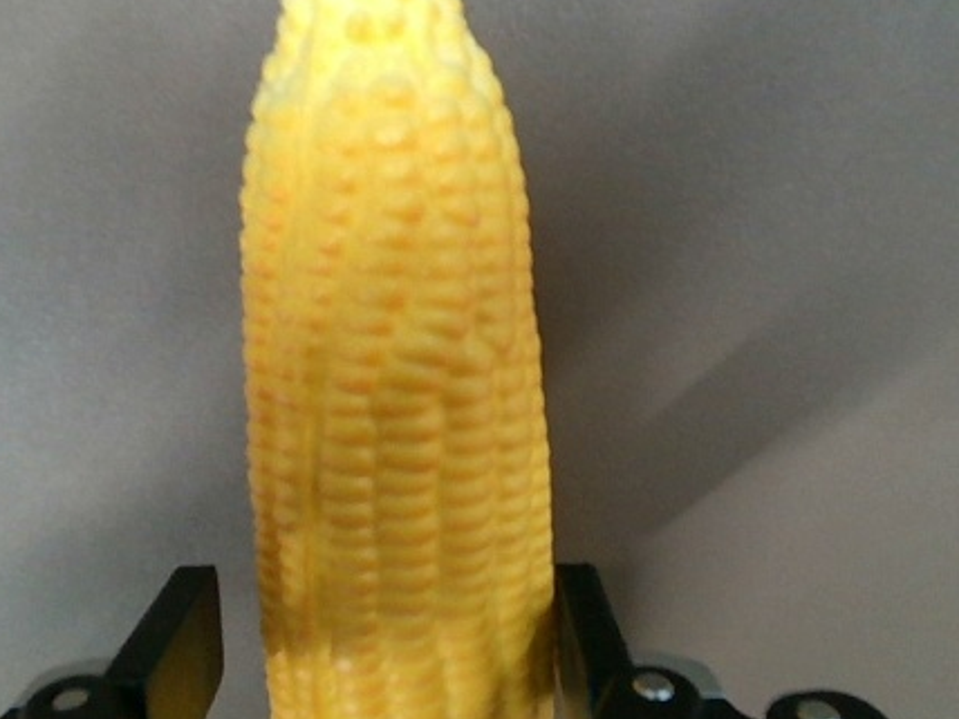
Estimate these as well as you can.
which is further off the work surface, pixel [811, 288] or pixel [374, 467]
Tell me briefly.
Pixel [374, 467] is higher.
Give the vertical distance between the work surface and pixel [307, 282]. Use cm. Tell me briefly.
It's 2.8 centimeters up.
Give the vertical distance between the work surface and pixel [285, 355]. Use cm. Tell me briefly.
Its height is 2.8 centimeters.
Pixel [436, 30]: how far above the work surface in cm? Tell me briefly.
Its height is 1.7 centimeters.
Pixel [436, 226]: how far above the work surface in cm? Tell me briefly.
Its height is 2.8 centimeters.
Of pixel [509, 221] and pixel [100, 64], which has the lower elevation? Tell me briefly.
Pixel [100, 64] is lower.
